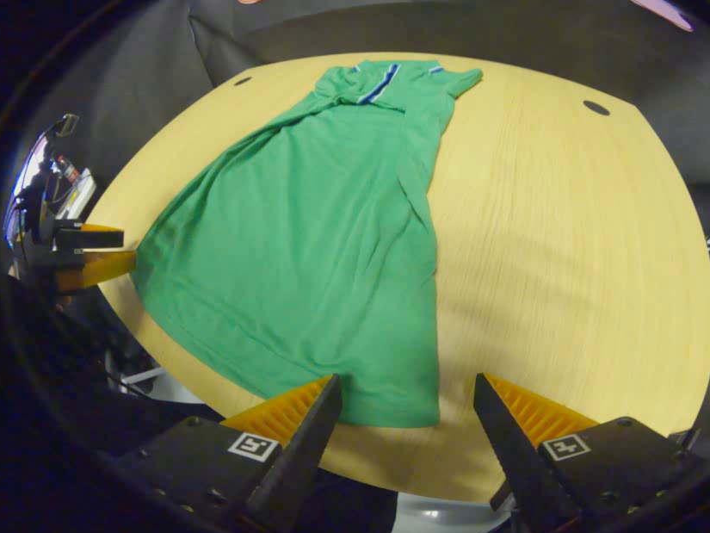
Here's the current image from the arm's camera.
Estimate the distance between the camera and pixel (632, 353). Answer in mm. 119 millimeters
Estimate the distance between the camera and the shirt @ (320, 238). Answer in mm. 223 millimeters
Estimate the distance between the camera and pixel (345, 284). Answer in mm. 197 millimeters
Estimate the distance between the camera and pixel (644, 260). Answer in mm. 145 millimeters
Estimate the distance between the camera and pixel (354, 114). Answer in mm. 307 millimeters
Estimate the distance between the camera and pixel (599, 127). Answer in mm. 233 millimeters
